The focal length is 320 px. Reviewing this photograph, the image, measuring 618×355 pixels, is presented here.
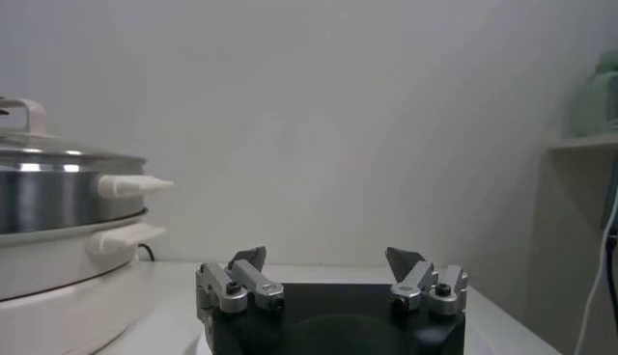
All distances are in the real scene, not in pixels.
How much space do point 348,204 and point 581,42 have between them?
616 mm

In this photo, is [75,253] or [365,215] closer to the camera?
[75,253]

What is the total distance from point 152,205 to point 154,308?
11.37 inches

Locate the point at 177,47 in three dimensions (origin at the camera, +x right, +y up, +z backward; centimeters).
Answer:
(-29.4, 28.5, -68.2)

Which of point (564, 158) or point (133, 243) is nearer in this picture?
point (133, 243)

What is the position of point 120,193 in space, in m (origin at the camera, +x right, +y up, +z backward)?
(-0.207, -0.016, -0.338)

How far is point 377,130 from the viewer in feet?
2.25

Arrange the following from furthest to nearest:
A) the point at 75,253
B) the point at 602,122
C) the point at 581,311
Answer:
the point at 581,311 > the point at 602,122 > the point at 75,253

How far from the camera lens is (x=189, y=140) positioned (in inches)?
27.13

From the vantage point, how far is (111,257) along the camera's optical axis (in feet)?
1.17

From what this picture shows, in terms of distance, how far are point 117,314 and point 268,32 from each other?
0.58m

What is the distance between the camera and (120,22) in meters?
0.69

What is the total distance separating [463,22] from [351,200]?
1.480 feet

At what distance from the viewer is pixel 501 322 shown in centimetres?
44.9

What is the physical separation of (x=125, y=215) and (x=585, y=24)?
946 millimetres

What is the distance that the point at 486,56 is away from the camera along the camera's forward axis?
0.68 m

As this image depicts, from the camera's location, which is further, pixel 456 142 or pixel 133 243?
pixel 456 142

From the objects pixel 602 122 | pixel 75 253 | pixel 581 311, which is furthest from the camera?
pixel 581 311

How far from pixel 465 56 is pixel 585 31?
26.5cm

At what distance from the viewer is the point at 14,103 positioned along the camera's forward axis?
14.12 inches

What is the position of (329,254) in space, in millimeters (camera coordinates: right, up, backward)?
(38, -167, -702)

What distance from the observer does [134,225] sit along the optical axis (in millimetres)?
385

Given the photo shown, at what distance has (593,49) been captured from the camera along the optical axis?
0.68 metres
